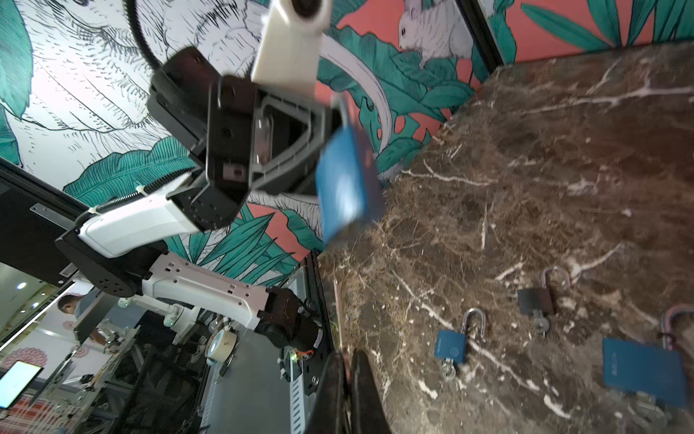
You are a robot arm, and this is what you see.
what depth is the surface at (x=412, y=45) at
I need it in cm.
62.9 centimeters
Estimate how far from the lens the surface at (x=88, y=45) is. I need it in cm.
49.4 centimeters
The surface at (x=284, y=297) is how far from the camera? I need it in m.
0.476 meters
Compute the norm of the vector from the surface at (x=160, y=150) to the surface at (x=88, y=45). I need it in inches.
8.3 inches
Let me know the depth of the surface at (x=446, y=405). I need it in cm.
29.9 centimeters
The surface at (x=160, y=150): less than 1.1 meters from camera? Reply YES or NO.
YES
